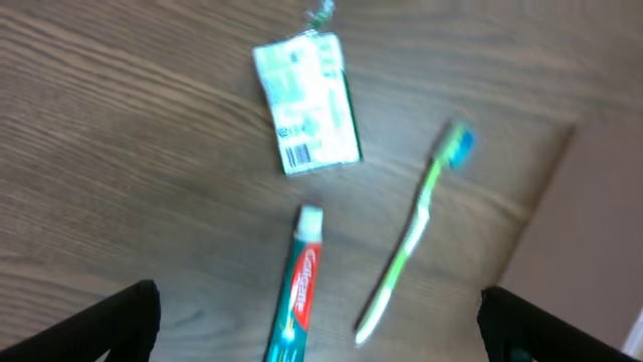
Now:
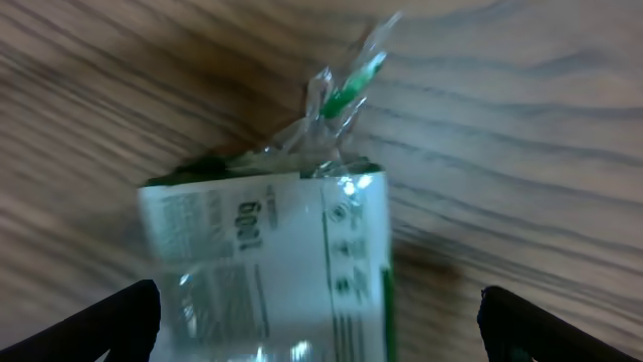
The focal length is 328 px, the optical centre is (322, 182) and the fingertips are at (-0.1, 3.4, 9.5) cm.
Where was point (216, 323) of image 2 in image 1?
[286, 91]
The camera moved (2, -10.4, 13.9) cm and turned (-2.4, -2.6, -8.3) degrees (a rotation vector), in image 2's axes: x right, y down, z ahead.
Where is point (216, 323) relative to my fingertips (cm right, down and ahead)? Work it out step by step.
Same point in image 1: (286, 91)
Lens distortion: small
With the camera's turn undone = (286, 91) rotated by (2.4, 2.6, 8.3) degrees = (315, 73)
Disparity in y = 73 - 323 = -250 px
Pixels from centre = 73 - 182 = -109 px
Depth = (focal length * move down - pixels from centre * move ahead) / disparity = (328 * (-10.4) - (-109) * 13.9) / (-250) = (-3411.2 - (-1515.1)) / (-250) = -1896.1 / (-250) = 7.6 cm
Right of the camera = (x - centre x) * depth / focal length = (216 - 322) * 7.6 / 328 = -2.5 cm
Down from the camera = (y - centre y) * depth / focal length = (323 - 182) * 7.6 / 328 = 3.3 cm
Offset = (right, down, depth) - fingertips = (-2.5, 3.3, 7.6) - (-0.1, 3.4, 9.5) = (-2.4, -0.1, -1.9) cm
Would the fingertips close on that exact spot? maybe
